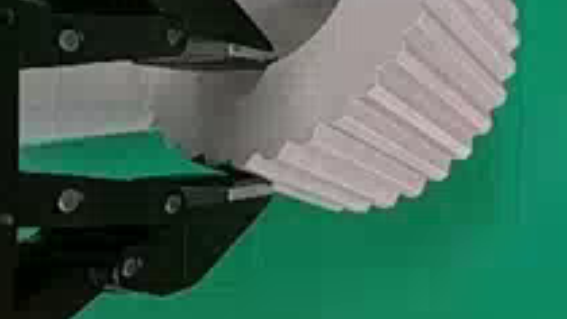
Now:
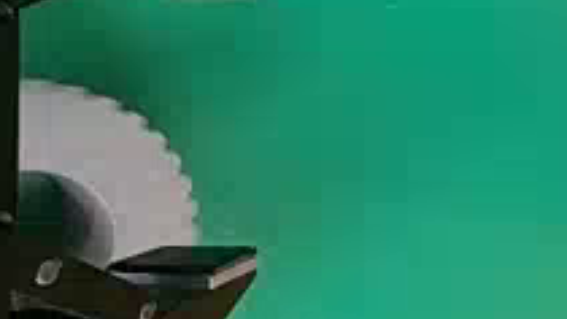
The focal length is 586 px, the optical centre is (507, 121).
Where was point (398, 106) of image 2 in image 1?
[470, 213]
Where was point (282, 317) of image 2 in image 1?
out of view
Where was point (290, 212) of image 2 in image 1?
out of view
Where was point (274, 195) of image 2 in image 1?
out of view
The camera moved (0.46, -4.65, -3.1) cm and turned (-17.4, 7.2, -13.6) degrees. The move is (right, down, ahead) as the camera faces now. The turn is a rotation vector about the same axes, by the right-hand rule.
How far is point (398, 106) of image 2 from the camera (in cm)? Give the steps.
Match in image 1: (470, 213)
Lens distortion: small
Corrected for the turn = (470, 213) rotated by (17.4, -7.2, 13.6) degrees = (395, 15)
Disparity in y = 15 - 106 = -91 px
Pixels from centre = 15 - 121 = -106 px
Depth = (focal length * move down - pixels from centre * move ahead) / disparity = (586 * (-4.65) - (-106) * (-3.1)) / (-91) = (-2724.9 - 328.6) / (-91) = -3053.5 / (-91) = 33.6 cm
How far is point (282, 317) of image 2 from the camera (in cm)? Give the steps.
Match in image 1: out of view, so can't triangulate
Depth by eye ≈ 29.5 cm
